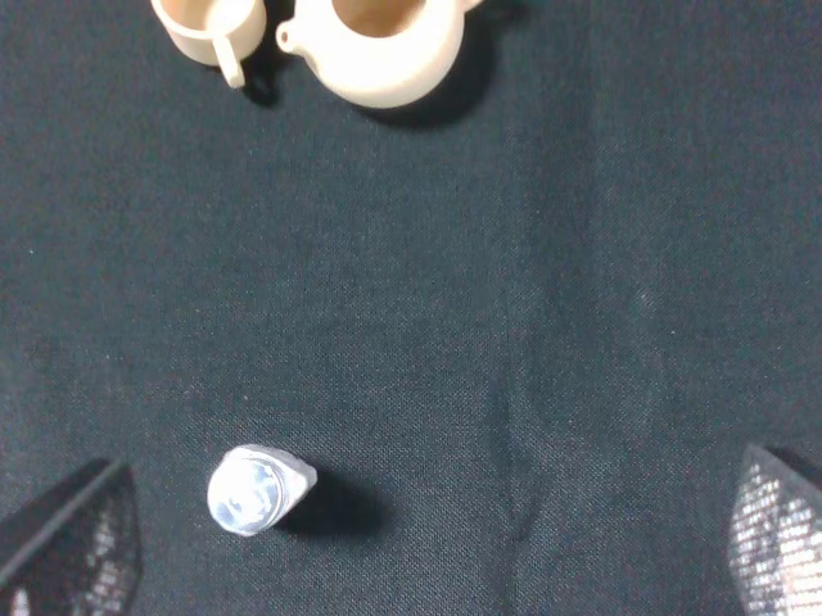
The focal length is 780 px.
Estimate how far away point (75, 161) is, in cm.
43.3
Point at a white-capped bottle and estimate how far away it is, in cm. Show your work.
Position in the image: (256, 488)
Edges: (225, 455), (285, 515)
Span in the image = sqrt((285 - 225)**2 + (515 - 455)**2) = 85 px
True span ~ 3.7 cm
Depth = focal length * true span / span in the image = 780 * 3.7 / 85 = 34.0 cm
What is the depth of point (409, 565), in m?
0.41
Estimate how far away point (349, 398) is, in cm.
42.2
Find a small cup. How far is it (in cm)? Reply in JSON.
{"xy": [212, 26], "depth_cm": 44.4}
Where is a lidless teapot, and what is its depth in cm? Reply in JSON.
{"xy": [382, 45], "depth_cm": 38.8}
